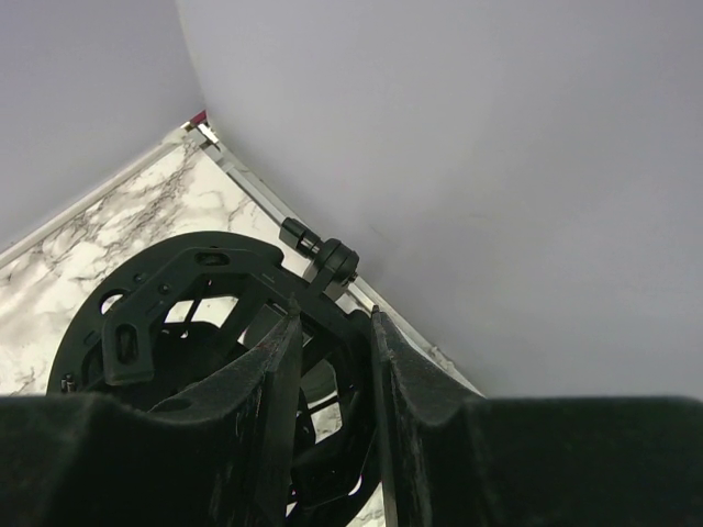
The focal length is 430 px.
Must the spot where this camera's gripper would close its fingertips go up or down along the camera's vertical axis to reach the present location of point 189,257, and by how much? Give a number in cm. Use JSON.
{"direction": "up", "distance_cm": 2.3}

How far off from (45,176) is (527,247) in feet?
1.395

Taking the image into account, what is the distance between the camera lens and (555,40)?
0.174m

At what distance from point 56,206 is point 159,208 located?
0.325ft

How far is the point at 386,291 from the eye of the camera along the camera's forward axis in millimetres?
479

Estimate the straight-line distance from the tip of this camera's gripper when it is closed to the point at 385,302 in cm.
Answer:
34.9

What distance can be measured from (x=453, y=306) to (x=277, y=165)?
0.238 m

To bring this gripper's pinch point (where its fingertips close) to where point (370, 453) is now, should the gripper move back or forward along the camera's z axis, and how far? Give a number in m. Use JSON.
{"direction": "forward", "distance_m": 0.022}

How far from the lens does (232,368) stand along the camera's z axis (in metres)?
0.096

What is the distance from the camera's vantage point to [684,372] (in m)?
0.246

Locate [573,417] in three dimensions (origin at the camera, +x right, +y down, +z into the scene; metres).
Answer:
(0.017, 0.012, 0.033)

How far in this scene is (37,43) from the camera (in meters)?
0.312

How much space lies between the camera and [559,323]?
0.981 feet

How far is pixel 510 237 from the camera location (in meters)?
0.276

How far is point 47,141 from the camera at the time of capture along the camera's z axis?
375 millimetres

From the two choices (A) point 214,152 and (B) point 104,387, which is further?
(A) point 214,152

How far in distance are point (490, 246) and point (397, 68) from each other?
13.1cm

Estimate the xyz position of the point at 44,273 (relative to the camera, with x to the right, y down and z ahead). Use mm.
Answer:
(-304, 8, 419)

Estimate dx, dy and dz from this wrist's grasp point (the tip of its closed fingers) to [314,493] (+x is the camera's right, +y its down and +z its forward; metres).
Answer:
(-0.008, 0.063, 0.006)

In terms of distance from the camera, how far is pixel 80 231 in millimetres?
437

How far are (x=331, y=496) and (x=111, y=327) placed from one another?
100 millimetres

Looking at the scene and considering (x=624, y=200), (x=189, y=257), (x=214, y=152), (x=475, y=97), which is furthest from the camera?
(x=214, y=152)

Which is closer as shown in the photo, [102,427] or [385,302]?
[102,427]

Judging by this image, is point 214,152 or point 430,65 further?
point 214,152

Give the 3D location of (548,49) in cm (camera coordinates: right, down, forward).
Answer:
(8.1, -9.0, 17.8)

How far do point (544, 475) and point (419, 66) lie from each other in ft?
0.785

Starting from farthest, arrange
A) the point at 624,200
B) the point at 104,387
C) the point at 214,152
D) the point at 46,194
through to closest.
the point at 214,152, the point at 46,194, the point at 624,200, the point at 104,387
